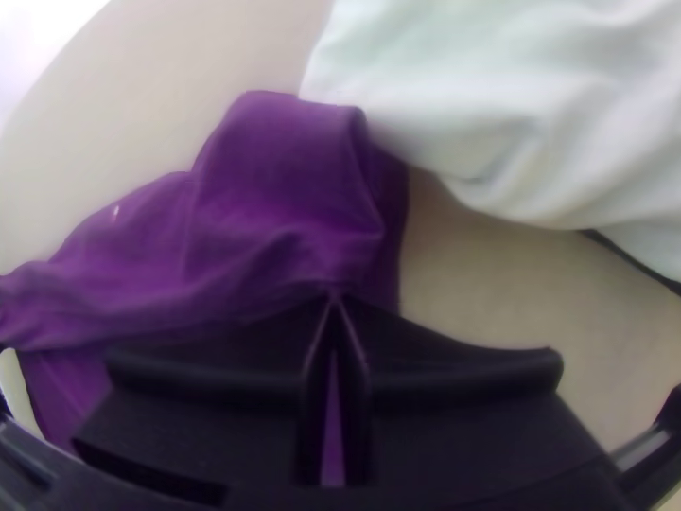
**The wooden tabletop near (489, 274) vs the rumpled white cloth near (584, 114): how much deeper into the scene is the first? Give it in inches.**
2.5

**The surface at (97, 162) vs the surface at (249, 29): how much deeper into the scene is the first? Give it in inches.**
1.6

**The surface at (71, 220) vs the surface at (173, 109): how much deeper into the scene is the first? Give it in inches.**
1.5

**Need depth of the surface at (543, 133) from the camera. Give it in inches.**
3.2

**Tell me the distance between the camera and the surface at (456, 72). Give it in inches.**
3.5

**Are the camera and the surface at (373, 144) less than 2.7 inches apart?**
nope

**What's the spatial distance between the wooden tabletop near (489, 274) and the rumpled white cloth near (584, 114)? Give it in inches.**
3.3

